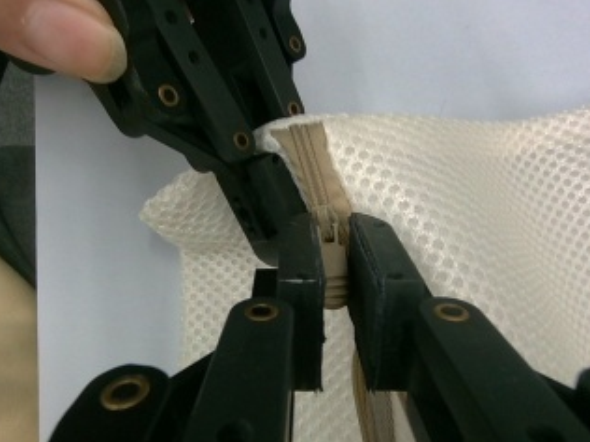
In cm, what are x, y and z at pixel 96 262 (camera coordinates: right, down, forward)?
(-7.7, 1.6, 15.7)

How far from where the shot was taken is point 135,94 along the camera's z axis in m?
0.10

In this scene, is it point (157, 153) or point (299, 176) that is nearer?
point (299, 176)

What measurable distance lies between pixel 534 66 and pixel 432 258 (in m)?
0.14

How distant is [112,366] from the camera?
14.5 cm

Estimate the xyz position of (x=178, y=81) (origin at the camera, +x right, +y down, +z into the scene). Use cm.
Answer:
(-3.2, -3.8, 11.0)

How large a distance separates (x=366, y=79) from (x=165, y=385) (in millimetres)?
158

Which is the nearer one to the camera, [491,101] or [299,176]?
[299,176]

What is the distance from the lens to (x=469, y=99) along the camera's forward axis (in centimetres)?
17.3

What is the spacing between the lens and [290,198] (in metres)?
0.11

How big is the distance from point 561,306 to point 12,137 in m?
1.03

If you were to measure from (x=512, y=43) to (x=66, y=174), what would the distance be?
0.668 ft

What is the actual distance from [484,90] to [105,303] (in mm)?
178

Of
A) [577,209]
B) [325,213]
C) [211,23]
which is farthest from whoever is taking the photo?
[577,209]

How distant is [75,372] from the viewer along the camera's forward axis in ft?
0.48

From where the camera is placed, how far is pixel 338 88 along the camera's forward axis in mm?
177

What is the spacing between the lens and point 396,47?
7.23 inches

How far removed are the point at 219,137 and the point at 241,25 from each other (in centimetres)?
3.7

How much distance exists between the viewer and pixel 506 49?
18.1 cm

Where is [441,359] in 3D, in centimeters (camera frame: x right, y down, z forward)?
(2.1, 2.0, 5.8)

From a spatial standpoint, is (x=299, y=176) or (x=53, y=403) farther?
(x=53, y=403)

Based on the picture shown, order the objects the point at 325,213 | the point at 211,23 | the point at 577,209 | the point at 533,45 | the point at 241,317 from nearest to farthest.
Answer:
the point at 241,317
the point at 325,213
the point at 211,23
the point at 577,209
the point at 533,45

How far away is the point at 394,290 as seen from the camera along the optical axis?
0.07m
